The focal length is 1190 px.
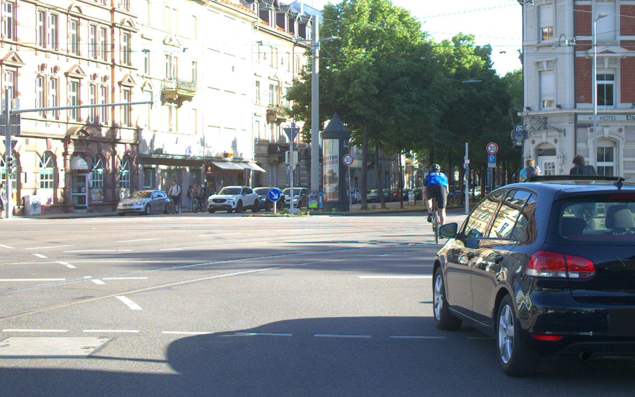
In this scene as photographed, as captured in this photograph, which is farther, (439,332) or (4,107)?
(4,107)

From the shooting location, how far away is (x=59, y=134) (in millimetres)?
65602

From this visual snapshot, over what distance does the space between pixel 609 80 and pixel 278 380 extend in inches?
2034

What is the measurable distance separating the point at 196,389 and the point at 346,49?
61.3m

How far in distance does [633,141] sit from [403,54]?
1686 centimetres

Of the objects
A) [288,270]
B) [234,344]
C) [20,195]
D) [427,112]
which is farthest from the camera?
[427,112]

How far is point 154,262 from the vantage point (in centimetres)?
1935

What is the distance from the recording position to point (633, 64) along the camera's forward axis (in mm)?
57499

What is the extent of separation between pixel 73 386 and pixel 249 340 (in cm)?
257

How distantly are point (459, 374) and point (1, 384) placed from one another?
3382mm

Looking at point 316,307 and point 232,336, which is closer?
point 232,336

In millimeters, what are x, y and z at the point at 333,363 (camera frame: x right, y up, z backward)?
(124, -1298, -9375)

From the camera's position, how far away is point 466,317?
1083 cm

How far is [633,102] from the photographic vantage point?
57.5 metres

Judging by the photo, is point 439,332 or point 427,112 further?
point 427,112

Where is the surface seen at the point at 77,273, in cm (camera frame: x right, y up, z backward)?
(-351, -109, -1737)

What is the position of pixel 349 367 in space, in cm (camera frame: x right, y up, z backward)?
(25, -130, -921)

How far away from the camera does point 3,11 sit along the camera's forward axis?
197 ft

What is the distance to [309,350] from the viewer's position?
10.1 m

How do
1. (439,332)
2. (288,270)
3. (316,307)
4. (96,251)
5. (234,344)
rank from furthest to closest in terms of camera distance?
1. (96,251)
2. (288,270)
3. (316,307)
4. (439,332)
5. (234,344)

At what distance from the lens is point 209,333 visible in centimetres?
1095

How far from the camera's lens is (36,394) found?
25.5 ft

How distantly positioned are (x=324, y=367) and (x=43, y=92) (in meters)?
57.1
